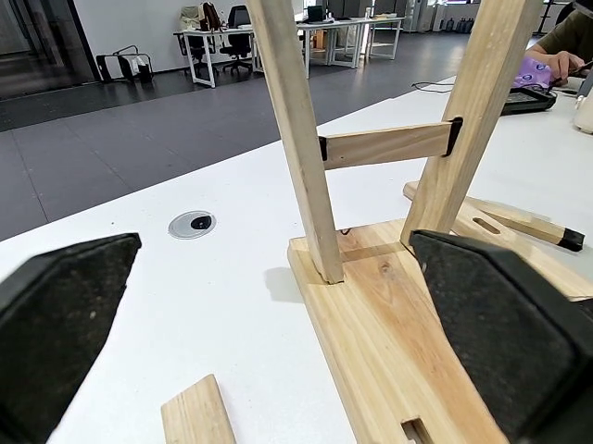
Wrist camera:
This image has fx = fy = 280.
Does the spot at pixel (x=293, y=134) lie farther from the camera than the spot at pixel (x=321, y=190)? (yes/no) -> No
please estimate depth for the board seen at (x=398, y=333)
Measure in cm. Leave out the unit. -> 21.4
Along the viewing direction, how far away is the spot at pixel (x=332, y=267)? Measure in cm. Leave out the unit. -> 24.9
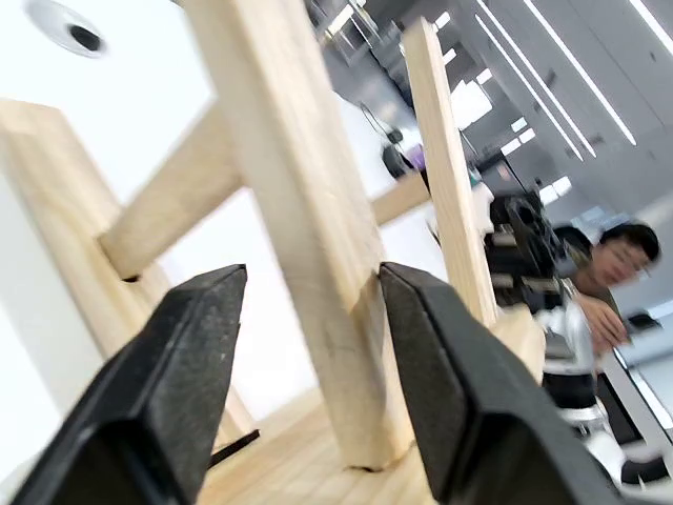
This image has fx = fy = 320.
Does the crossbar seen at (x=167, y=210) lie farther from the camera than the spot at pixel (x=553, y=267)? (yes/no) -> No
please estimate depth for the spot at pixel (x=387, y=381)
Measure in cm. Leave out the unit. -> 9.1
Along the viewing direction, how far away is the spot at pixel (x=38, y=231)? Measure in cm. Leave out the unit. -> 15.9
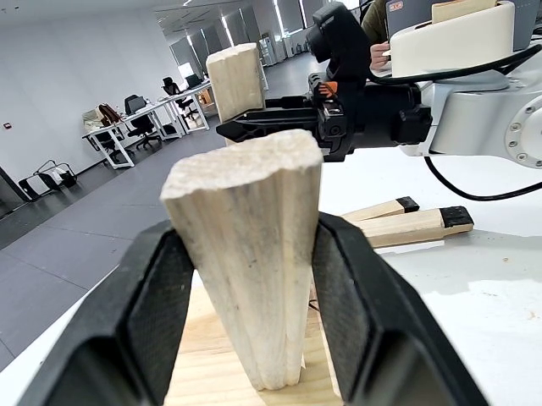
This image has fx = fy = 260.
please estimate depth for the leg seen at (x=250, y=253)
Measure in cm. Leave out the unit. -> 8.6
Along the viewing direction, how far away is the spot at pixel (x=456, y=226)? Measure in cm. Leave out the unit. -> 27.2
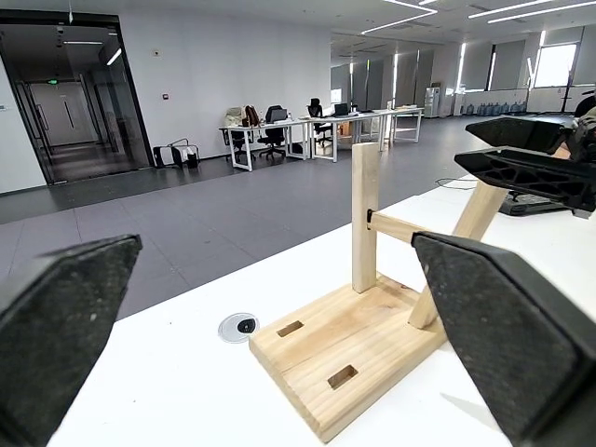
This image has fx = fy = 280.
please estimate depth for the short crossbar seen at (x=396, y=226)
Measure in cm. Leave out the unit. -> 32.6
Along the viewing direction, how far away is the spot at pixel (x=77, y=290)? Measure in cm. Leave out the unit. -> 6.7
